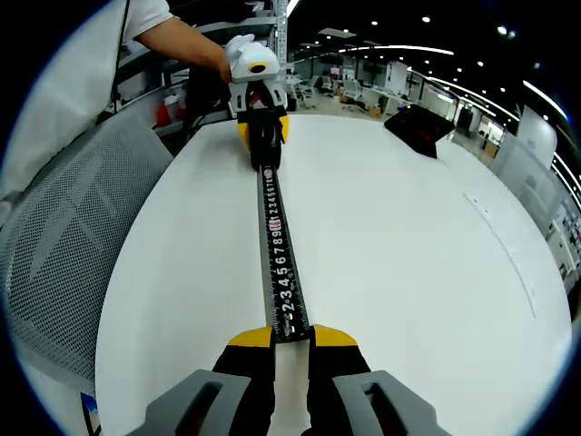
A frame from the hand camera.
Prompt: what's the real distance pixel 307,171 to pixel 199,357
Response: about 26.7 cm

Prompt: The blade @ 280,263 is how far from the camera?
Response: about 15.8 cm

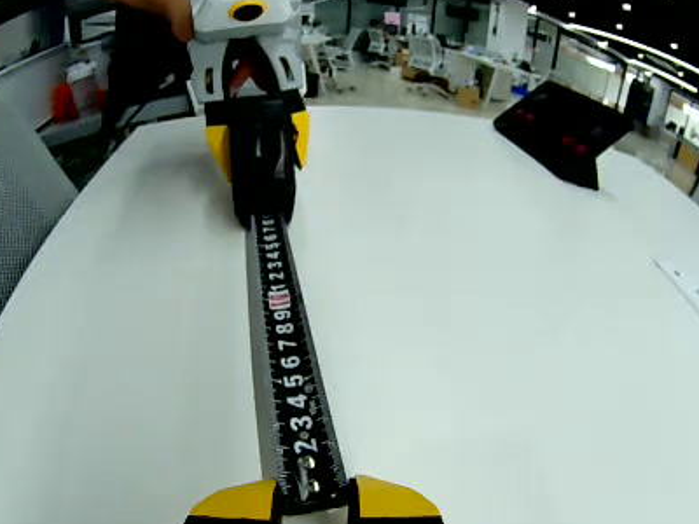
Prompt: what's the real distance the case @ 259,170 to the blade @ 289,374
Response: about 15.0 cm

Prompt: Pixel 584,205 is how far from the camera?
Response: about 36.7 cm

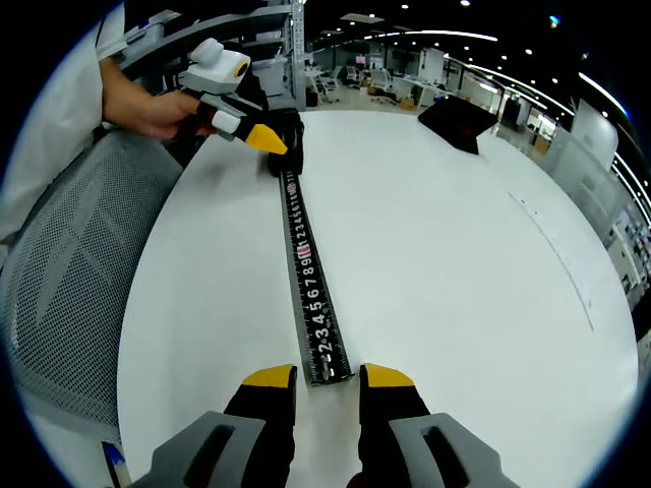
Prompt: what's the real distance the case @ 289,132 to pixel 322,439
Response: about 31.3 cm

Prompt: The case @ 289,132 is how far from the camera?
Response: about 24.0 cm

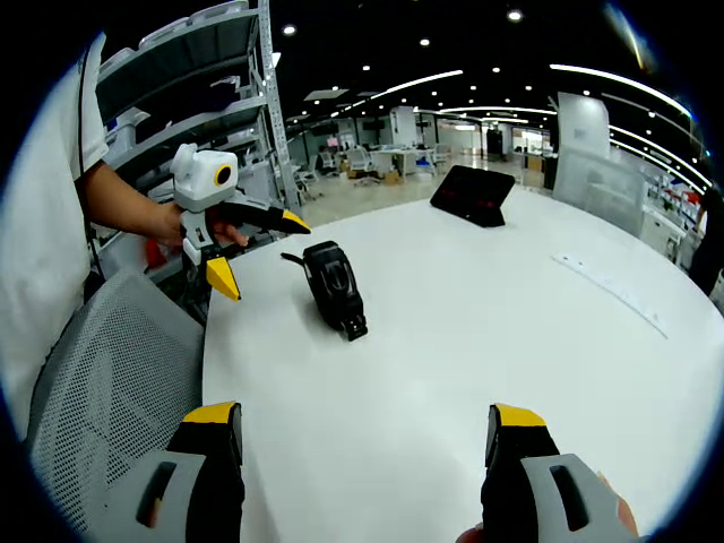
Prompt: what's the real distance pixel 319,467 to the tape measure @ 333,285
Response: about 18.0 cm

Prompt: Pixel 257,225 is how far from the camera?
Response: about 29.4 cm

